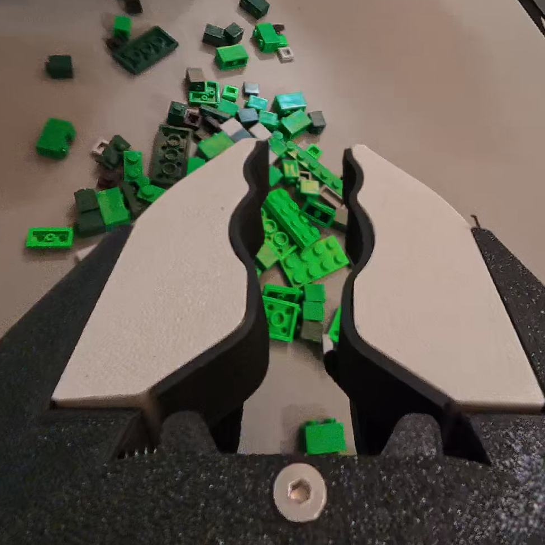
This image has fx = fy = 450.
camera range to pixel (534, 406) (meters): 0.065
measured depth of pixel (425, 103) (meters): 0.270
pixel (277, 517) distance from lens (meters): 0.054
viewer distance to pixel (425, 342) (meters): 0.072
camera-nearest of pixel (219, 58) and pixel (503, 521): pixel (503, 521)
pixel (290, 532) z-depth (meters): 0.053
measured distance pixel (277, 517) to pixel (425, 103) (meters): 0.275
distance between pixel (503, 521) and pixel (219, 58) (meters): 0.239
